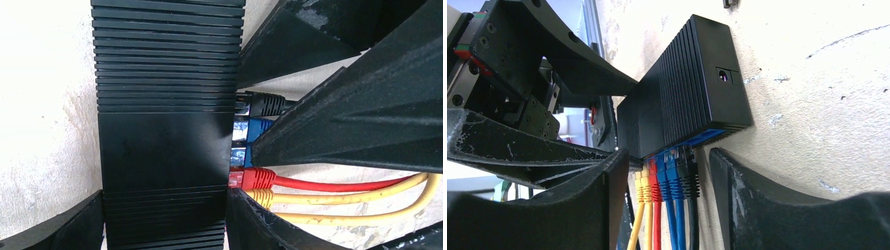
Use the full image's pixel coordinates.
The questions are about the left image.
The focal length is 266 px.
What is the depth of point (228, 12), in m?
0.12
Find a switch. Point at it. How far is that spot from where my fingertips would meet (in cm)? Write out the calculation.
Where the fingertips would meet: at (170, 192), depth ≈ 14.8 cm
Switch: at (166, 133), depth ≈ 12.6 cm
Forward = object depth − fingertip depth = 12.6 − 14.8 = -2.2 cm
Right of the fingertips ≈ -0.1 cm
Down from the fingertips ≈ -3.1 cm
Straight-line distance = √(forward² + right² + down²) = √((-2.2)² + (-0.1)² + (-3.1)²) = 3.8 cm
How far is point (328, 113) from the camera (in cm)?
9.2
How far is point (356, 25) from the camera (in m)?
0.13
